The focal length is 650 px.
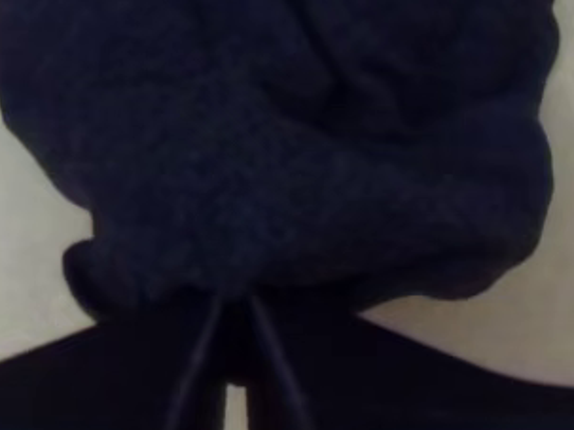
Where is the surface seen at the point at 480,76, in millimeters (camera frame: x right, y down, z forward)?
(50, -34, 159)

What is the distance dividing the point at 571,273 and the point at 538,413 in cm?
14.4

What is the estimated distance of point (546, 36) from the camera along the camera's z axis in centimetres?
16.8

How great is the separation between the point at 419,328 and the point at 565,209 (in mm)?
54

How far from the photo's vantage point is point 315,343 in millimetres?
73

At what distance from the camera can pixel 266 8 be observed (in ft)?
0.474

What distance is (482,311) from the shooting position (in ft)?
0.560

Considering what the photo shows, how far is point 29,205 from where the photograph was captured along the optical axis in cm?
16.0

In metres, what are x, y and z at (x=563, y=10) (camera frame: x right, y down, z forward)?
(0.086, -0.060, 0.180)

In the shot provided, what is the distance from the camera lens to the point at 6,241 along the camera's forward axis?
6.25 inches

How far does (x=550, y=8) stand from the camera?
0.559 feet

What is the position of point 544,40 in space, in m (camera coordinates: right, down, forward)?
(0.073, -0.047, 0.167)

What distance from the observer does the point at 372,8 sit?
151 millimetres

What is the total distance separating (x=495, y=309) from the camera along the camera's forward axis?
0.171 metres
